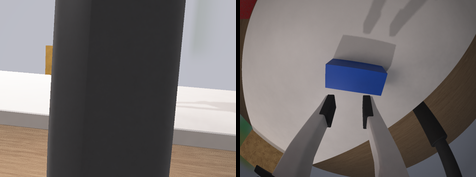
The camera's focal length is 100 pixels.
Query: Distance of the block at 355,76 from the lens? Answer in metres. Round it.
Result: 0.14
Query: Estimate the real-world distance between the block at 355,76 and pixel 318,26. Answer in metres. Round it.
Result: 0.11
Query: distance pixel 296,35 and pixel 273,19
Answer in metres. Round it.
Result: 0.08
Query: What's the spatial distance between pixel 372,37 and pixel 431,110? Answer in metres. Round it.
Result: 1.71
